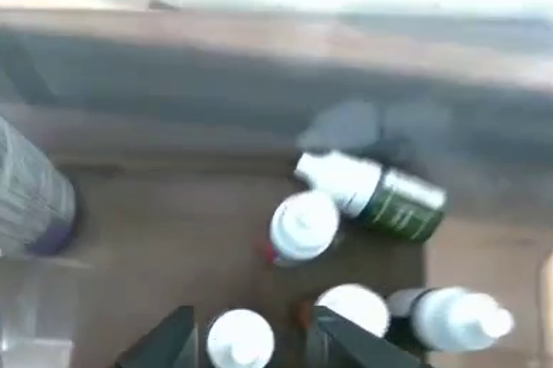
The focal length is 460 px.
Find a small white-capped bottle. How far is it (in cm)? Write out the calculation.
Pixel: (461, 322)
Endpoints: (451, 288), (451, 350)
Size in pixels = 350 - 288 = 62 px
Actual size ≈ 1.8 cm
Depth = focal length × actual size / size in pixels = 460 × 1.8 / 62 = 13.4 cm
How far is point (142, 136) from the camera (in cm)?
16.4
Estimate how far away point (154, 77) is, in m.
0.15
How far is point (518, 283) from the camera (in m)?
0.16
